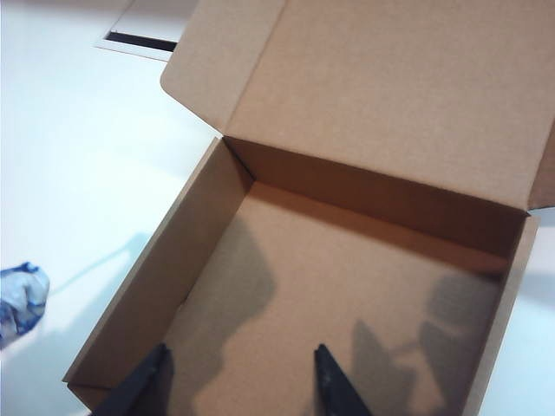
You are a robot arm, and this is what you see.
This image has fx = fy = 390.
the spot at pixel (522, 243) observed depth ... 18.2 cm
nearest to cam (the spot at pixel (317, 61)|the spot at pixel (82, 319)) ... the spot at pixel (317, 61)
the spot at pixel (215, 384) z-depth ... 26.5 cm
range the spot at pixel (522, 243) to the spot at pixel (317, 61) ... 16.8 cm
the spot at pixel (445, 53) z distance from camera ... 23.1 cm
